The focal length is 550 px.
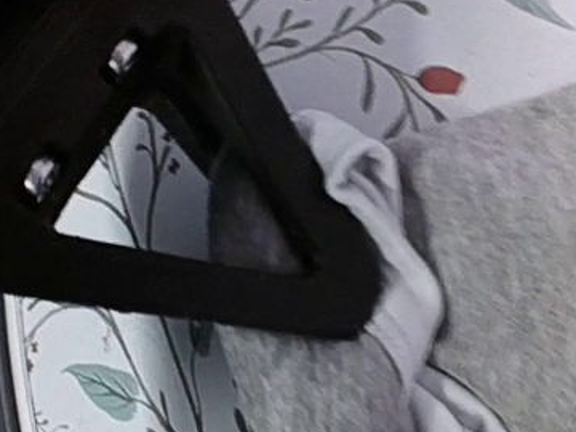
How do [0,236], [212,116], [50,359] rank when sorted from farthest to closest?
[50,359] → [212,116] → [0,236]

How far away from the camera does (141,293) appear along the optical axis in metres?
0.079

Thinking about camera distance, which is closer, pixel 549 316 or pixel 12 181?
pixel 12 181

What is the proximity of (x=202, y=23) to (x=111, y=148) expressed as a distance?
95 millimetres

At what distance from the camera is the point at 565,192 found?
0.335 feet

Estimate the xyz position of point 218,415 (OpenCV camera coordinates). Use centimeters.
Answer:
(-1.8, 5.0, 13.0)

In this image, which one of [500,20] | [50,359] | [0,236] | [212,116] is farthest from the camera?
[50,359]

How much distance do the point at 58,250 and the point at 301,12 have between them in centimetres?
10.1

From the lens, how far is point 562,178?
0.103 m

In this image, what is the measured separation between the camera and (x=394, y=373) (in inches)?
3.95

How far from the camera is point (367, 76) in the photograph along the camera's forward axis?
130mm

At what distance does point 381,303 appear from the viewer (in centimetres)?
10.6

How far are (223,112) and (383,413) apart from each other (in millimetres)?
62

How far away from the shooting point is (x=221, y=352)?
133mm

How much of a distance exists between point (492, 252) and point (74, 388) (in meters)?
0.128

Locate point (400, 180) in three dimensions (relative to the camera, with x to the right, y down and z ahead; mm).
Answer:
(25, -8, 118)

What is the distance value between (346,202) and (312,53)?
2.12 inches

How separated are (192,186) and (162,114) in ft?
0.123

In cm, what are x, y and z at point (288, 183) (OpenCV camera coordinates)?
(0.0, -0.6, 9.5)

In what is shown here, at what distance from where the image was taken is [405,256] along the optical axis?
0.353 feet

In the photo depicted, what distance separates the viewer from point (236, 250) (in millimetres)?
103

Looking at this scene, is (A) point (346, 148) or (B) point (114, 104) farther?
(A) point (346, 148)
